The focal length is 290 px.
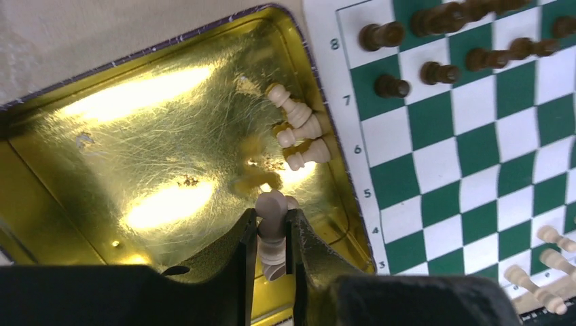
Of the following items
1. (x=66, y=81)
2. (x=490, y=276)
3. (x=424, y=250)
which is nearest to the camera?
(x=66, y=81)

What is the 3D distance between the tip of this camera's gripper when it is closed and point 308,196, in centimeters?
6.8

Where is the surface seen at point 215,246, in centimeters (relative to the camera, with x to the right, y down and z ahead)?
(-2.5, 2.6, 9.4)

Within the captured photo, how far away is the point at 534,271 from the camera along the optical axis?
0.299 metres

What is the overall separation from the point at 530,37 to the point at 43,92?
11.72 inches

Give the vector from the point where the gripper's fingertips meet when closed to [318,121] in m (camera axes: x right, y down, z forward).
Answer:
(0.024, -0.052, 0.032)

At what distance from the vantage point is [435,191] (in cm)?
23.8

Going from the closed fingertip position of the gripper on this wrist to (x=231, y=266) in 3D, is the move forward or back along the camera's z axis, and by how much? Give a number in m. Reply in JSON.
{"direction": "back", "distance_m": 0.068}

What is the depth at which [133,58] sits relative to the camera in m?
0.121

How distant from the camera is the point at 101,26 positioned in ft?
0.519

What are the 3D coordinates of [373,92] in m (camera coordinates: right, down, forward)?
(0.056, -0.050, 0.201)

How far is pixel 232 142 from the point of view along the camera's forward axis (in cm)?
19.0

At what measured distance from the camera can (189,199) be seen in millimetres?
196

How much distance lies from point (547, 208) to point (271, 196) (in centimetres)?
28.6

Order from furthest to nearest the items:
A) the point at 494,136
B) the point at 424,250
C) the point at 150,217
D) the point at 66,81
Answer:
the point at 424,250, the point at 494,136, the point at 150,217, the point at 66,81

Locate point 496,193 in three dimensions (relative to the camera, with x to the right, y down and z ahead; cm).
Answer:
(17.8, 2.4, 25.3)

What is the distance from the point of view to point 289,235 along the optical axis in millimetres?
118

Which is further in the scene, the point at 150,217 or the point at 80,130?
the point at 150,217

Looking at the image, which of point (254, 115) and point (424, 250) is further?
point (424, 250)

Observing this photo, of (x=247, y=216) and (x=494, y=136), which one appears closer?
(x=247, y=216)

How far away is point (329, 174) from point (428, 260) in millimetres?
137

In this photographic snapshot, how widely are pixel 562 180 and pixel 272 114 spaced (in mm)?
274

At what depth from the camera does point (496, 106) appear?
224 mm

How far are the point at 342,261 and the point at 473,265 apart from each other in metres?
0.259

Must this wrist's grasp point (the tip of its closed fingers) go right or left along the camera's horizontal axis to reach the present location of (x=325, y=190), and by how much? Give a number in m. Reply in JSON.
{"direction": "right", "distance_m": 0.032}

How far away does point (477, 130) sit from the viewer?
228mm

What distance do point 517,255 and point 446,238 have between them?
92 mm
